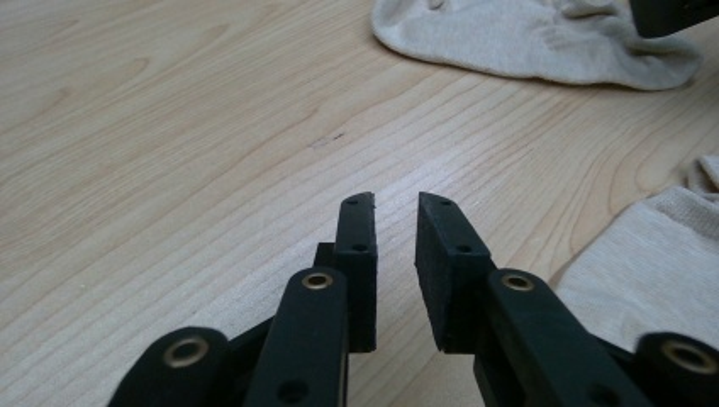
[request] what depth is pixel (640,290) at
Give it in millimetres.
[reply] Around 131 millimetres.
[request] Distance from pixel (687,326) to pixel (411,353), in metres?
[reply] Around 0.095 metres.
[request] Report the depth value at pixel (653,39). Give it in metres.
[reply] Around 0.204 metres.
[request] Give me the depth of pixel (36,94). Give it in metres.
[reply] Around 0.186 metres.
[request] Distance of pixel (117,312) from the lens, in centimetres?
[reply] Around 12.7 centimetres.
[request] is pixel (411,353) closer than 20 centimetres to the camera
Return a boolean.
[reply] True
